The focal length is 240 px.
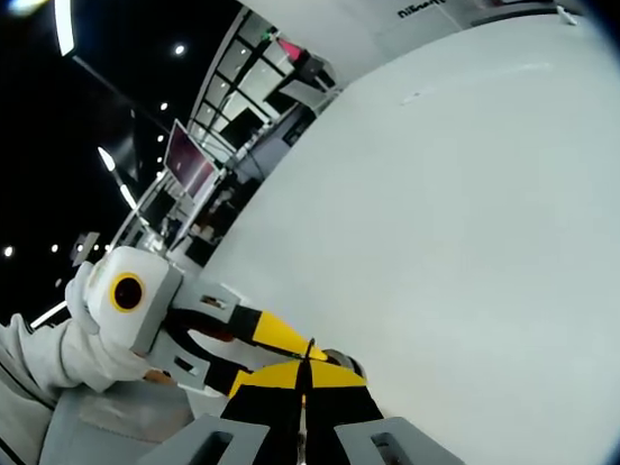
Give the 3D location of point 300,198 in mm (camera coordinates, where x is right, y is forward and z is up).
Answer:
(-16, 394, 57)

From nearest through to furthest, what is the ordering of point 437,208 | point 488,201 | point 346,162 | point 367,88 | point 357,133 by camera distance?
point 488,201
point 437,208
point 346,162
point 357,133
point 367,88

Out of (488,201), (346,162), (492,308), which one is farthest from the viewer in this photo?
(346,162)

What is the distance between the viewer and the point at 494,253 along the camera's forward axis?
0.369 ft

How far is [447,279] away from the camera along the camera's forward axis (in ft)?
0.42

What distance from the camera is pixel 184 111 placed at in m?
3.71

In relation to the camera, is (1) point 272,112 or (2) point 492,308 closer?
(2) point 492,308

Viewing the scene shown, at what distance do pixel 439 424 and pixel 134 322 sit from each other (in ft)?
0.62

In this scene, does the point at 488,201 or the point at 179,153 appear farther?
the point at 179,153

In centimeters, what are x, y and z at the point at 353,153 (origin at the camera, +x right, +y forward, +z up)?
(7.0, 36.5, 12.8)

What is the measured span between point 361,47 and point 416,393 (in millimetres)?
2325

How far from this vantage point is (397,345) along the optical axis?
124 millimetres

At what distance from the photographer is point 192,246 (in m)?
3.45

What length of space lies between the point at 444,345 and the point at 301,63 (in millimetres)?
2496

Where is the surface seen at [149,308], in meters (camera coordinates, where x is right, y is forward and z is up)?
(-0.110, 0.131, -0.051)

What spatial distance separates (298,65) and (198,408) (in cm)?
254.7

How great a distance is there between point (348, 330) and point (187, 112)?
5010 millimetres

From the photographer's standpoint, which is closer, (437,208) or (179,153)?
(437,208)

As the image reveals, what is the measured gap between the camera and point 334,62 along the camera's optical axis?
186.2cm

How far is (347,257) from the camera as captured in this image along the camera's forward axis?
0.21 metres

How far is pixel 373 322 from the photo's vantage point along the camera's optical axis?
14.8 cm

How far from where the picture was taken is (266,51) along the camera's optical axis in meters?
2.56

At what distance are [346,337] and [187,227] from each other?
1.903 ft
